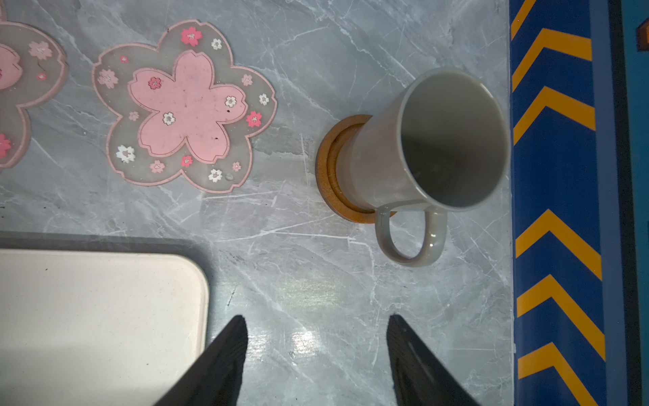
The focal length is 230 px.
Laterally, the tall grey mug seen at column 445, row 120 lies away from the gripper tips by 100 mm right.
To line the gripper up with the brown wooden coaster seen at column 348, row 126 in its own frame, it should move 36 mm right and 42 mm up.
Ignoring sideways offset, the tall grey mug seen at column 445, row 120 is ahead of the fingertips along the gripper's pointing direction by 118 mm.
